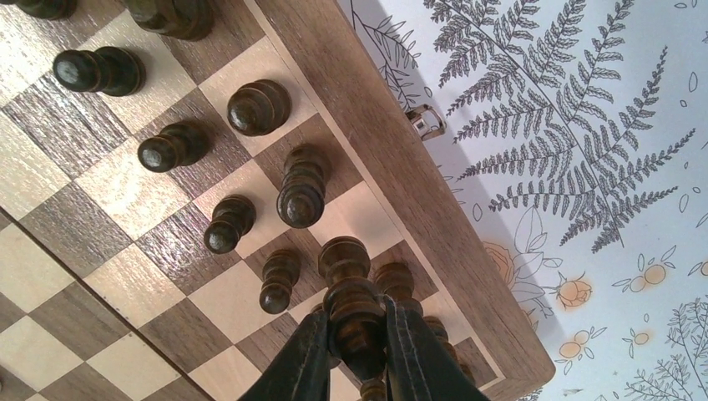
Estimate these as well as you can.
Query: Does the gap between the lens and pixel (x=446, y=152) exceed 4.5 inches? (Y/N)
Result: Y.
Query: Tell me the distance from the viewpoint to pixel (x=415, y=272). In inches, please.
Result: 6.1 inches.
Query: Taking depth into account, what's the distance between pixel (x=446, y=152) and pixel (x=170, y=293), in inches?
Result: 5.3 inches.
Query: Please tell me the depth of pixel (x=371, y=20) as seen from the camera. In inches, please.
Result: 5.6 inches.
